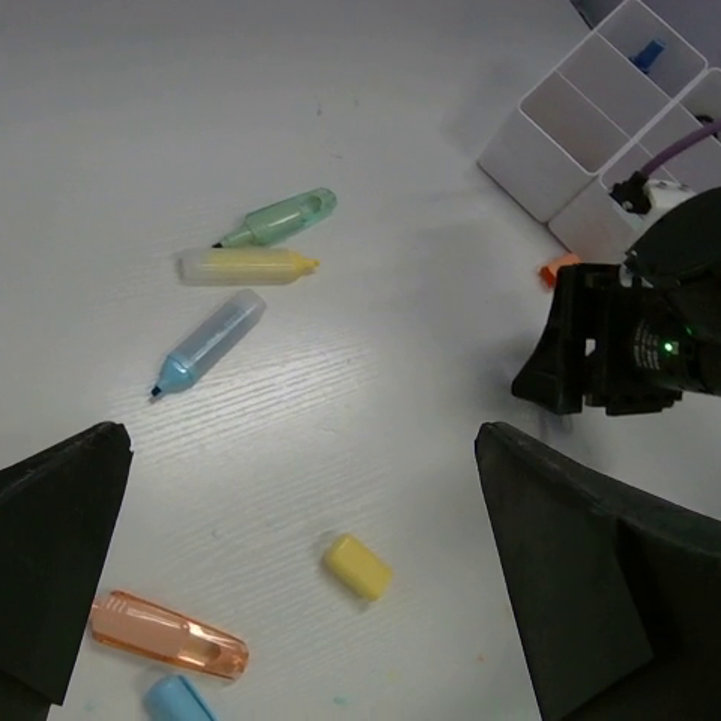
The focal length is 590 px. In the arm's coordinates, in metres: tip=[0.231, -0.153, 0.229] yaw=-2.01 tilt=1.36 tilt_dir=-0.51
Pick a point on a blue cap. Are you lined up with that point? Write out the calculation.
Blue cap: pixel (174, 699)
Going straight down, the gripper lands at: (194, 561)
Offset right in the picture ≈ -0.004 m
Offset up in the picture ≈ -0.070 m
Picture right, in the arm's axes = (cos(yaw), sin(yaw)) = (cos(-2.01), sin(-2.01)) = (-0.425, -0.905)
Picture up, in the arm's axes = (-sin(yaw), cos(yaw)) = (0.905, -0.425)
Move = offset right × picture right + offset up × picture up = -0.004 × (-0.425, -0.905) + (-0.070) × (0.905, -0.425) = (-0.062, 0.033) m
Goal = tip + move = (0.231, -0.153) + (-0.062, 0.033) = (0.169, -0.120) m
Distance to move = √((-0.062)² + 0.033²) = 0.070 m
Lined up (within 0.02 m)? 0.070 ≥ 0.02, so no
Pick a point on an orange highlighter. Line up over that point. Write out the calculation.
Orange highlighter: pixel (128, 622)
Going straight down, the gripper lands at: (194, 561)
Offset right in the picture ≈ -0.033 m
Offset up in the picture ≈ -0.034 m
Picture right, in the arm's axes = (cos(yaw), sin(yaw)) = (cos(-2.01), sin(-2.01)) = (-0.425, -0.905)
Picture up, in the arm's axes = (-sin(yaw), cos(yaw)) = (0.905, -0.425)
Move = offset right × picture right + offset up × picture up = -0.033 × (-0.425, -0.905) + (-0.034) × (0.905, -0.425) = (-0.017, 0.044) m
Goal = tip + move = (0.231, -0.153) + (-0.017, 0.044) = (0.214, -0.109) m
Distance to move = √((-0.017)² + 0.044²) = 0.047 m
Lined up before moving (within 0.02 m)? 0.047 ≥ 0.02, so no
